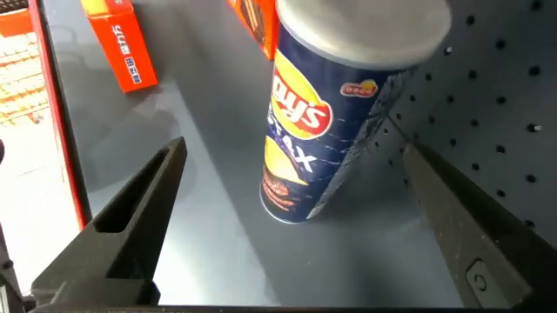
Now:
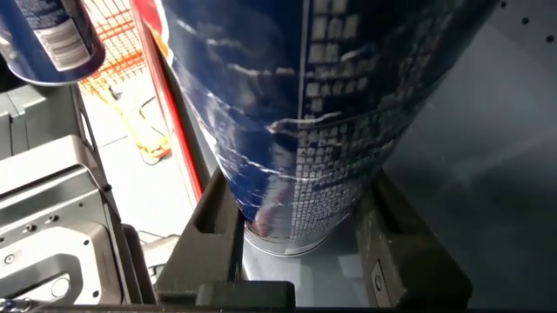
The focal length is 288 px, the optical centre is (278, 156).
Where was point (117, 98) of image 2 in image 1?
[38, 122]
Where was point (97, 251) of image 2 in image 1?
out of view
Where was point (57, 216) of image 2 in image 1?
out of view
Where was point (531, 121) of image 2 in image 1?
[379, 228]
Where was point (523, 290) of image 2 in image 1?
out of view
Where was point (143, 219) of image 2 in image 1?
hidden
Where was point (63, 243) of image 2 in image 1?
out of view
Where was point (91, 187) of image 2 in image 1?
out of view
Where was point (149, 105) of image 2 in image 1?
hidden
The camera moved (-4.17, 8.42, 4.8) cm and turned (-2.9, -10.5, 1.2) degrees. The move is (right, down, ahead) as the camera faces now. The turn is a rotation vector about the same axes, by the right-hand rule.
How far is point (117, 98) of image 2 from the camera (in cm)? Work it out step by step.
Same point in image 1: (38, 122)
Lens distortion: small
Corrected for the turn = (38, 122) rotated by (2.9, 10.5, -1.2) degrees = (115, 116)
Parallax in y = 116 - 98 = 18 px
Pixels from centre = 116 - 156 = -40 px
Depth = (focal length * move down - pixels from centre * move ahead) / parallax = (288 * 8.42 - (-40) * 4.8) / 18 = (2424.96 - (-192)) / 18 = 2616.96 / 18 = 145.4 cm
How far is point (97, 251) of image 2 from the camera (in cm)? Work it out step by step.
Same point in image 1: out of view, so can't triangulate
Estimated depth ~ 31.9 cm
